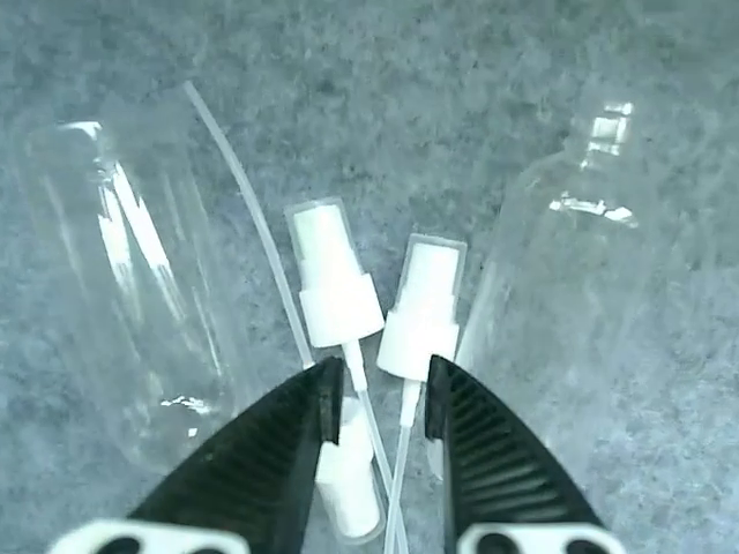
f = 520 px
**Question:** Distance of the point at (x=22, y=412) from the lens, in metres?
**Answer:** 0.172 m

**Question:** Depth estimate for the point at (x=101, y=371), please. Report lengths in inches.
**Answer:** 6.7 in

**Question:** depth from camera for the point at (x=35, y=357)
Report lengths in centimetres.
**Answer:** 16.9 cm

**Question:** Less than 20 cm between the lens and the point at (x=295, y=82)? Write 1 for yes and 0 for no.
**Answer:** 1

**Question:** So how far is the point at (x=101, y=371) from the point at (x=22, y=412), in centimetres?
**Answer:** 3.1 cm

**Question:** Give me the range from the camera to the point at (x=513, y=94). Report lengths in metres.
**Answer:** 0.158 m

